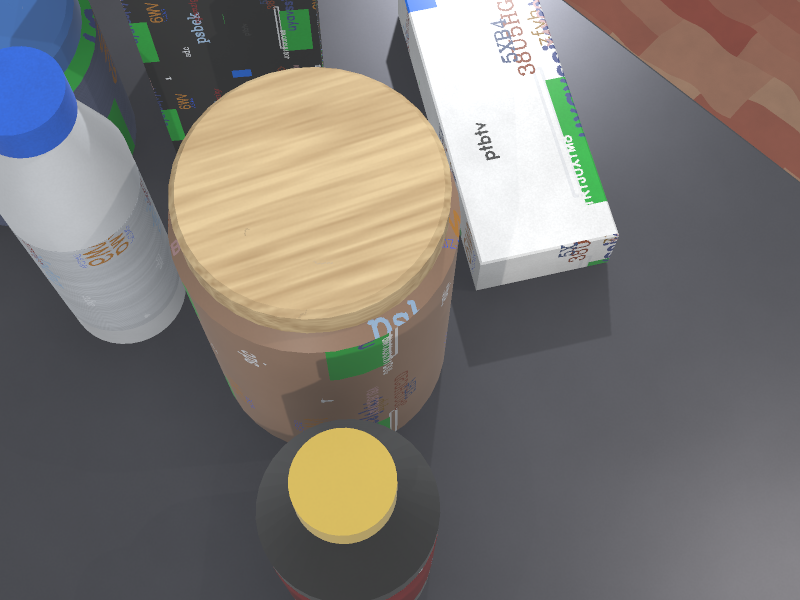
**Am I right that the surface at 82,37 is closer to the camera than the surface at 398,497, or not? (Y/N)**
N

**Tell me by how much the surface at 139,67 is farther from the camera than the bottle @ 82,204. Write numbers in words.**
Fifteen centimetres

**How far away from the viewer does the jar @ 318,247 sit? Write numbers in words.**
Thirty-one centimetres

**What's the range from the camera to the surface at 595,14? Write numbers in words.**
One hundred twenty-six centimetres

**Please tell me whether the surface at 197,298 or the surface at 463,54 is farther from the camera.**
The surface at 463,54

**How far does the surface at 366,455 lie from the point of view of this shot? Write numbers in words.**
Thirty-one centimetres

